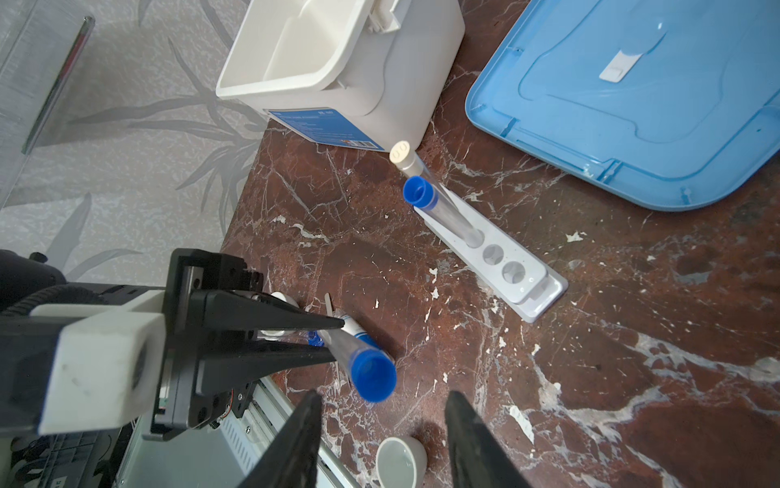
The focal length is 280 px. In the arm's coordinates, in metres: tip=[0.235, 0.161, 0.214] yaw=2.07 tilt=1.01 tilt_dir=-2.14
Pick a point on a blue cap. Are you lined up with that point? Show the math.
Blue cap: pixel (378, 377)
Going straight down, the gripper lands at: (379, 402)
Offset right in the picture ≈ 0.001 m
Offset up in the picture ≈ 0.008 m
Picture right, in the arm's axes = (cos(yaw), sin(yaw)) = (cos(2.07), sin(2.07)) = (-0.479, 0.878)
Picture up, in the arm's axes = (-sin(yaw), cos(yaw)) = (-0.878, -0.479)
Move = offset right × picture right + offset up × picture up = 0.001 × (-0.479, 0.878) + 0.008 × (-0.878, -0.479) = (-0.008, -0.003) m
Target = tip + move = (0.235, 0.161) + (-0.008, -0.003) = (0.227, 0.158) m
Distance to move = √((-0.008)² + (-0.003)²) = 0.009 m
Lined up (within 0.02 m)? 0.009 < 0.02, so yes
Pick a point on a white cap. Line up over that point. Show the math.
White cap: pixel (404, 158)
Going straight down, the gripper lands at: (379, 402)
Offset right in the picture ≈ -0.008 m, ignoring height (the point only appears right of the landing spot because of the viewpoint)
Offset up in the picture ≈ 0.124 m
Picture right, in the arm's axes = (cos(yaw), sin(yaw)) = (cos(2.07), sin(2.07)) = (-0.479, 0.878)
Picture up, in the arm's axes = (-sin(yaw), cos(yaw)) = (-0.878, -0.479)
Move = offset right × picture right + offset up × picture up = -0.008 × (-0.479, 0.878) + 0.124 × (-0.878, -0.479) = (-0.105, -0.066) m
Target = tip + move = (0.235, 0.161) + (-0.105, -0.066) = (0.130, 0.095) m
Distance to move = √((-0.105)² + (-0.066)²) = 0.124 m
Lined up to begin with (within 0.02 m)? 0.124 ≥ 0.02, so no
